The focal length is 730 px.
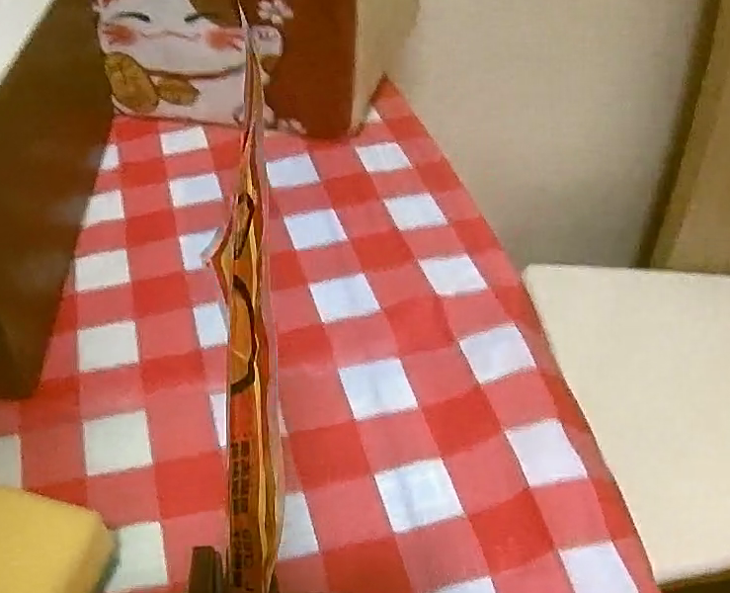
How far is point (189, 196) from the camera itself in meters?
0.409

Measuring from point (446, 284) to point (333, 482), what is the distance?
0.123 metres

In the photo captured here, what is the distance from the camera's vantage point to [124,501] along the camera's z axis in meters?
0.267

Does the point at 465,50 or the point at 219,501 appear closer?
the point at 219,501

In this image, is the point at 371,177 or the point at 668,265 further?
the point at 668,265

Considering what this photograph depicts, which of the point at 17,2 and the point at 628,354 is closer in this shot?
the point at 17,2

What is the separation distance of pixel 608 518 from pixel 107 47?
0.394 m

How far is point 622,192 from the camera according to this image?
95.4 cm

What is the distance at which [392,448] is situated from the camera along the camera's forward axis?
11.40 inches

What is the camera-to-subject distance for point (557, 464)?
0.916 ft

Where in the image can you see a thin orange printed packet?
(251, 319)

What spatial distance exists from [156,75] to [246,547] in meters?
0.414

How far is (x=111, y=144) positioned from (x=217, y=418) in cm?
23.5

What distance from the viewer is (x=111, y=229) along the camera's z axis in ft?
1.271

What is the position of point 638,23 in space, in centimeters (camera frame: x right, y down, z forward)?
(32.8, -32.1, 78.4)

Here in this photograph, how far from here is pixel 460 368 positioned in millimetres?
319

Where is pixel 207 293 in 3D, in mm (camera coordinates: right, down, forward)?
(-76, -2, 353)

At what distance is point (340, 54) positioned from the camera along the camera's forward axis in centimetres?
40.5

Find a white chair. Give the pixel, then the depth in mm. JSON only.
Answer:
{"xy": [703, 418], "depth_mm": 734}
